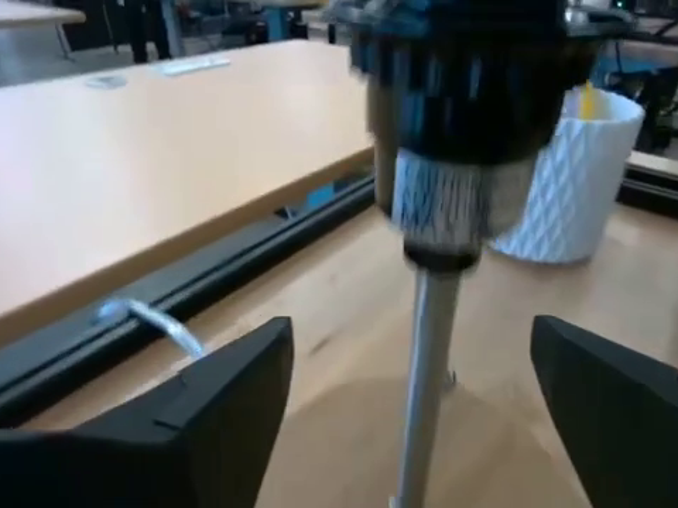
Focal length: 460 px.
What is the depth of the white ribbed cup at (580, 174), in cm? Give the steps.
Actual size ≈ 14.5 cm
Opposite edges: (537, 262), (619, 96)
Size in the image = √((619 - 537)² + (262 - 96)²) = 185 px
Depth = focal length × actual size / size in the image = 460 × 14.5 / 185 = 36.1 cm
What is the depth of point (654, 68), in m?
1.61
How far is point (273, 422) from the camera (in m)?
0.09
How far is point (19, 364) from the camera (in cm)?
26.2
